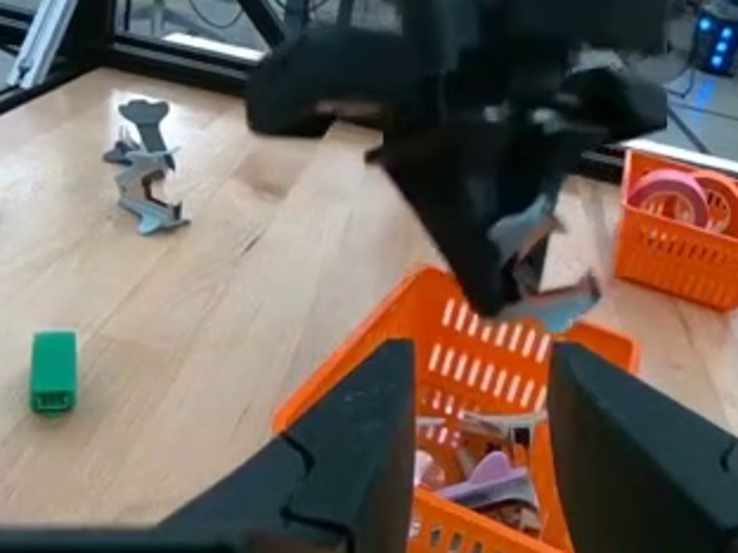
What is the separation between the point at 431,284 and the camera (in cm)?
37.5

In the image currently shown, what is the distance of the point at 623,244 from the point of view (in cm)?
52.6

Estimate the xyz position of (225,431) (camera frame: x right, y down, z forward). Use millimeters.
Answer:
(-60, 66, 334)

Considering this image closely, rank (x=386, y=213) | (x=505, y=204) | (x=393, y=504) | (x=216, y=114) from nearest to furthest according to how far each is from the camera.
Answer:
(x=393, y=504), (x=505, y=204), (x=386, y=213), (x=216, y=114)

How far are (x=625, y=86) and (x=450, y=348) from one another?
15.1 centimetres

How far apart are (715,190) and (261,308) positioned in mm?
380

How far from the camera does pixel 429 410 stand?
36.8 cm

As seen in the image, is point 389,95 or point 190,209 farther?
point 190,209

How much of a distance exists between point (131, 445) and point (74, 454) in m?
0.02

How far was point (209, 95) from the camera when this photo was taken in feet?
2.36

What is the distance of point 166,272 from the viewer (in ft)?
1.43

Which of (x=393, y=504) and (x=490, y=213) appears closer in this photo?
(x=393, y=504)

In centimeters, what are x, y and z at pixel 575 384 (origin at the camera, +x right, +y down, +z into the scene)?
(2.4, 1.3, 8.9)

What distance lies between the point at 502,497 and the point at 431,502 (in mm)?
64

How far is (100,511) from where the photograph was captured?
11.25 inches

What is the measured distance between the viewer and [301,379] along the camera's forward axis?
374mm

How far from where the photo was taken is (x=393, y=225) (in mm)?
546

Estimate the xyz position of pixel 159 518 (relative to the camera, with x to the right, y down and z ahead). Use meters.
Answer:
(-0.076, 0.088, 0.287)

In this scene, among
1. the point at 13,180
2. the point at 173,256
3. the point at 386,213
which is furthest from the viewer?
the point at 386,213

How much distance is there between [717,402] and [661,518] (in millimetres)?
396

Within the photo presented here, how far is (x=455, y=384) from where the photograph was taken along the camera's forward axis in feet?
1.25

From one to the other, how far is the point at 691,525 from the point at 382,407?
3.3 cm

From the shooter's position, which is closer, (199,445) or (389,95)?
(389,95)
